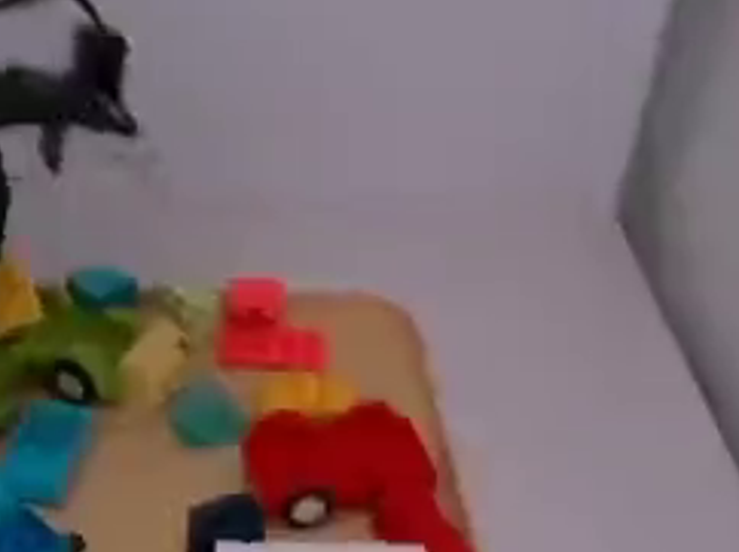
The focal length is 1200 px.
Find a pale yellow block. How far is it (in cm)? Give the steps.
Location: (154, 361)
Edge pixels: (126, 403), (177, 327)
Size in the image = √((177 − 126)² + (403 − 327)²) = 92 px
True size ≈ 5.1 cm
Depth = focal length × true size ÷ size in the image = 1200 × 5.1 ÷ 92 = 66.5 cm
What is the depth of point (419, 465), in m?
0.616
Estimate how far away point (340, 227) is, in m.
0.852
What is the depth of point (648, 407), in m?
0.725
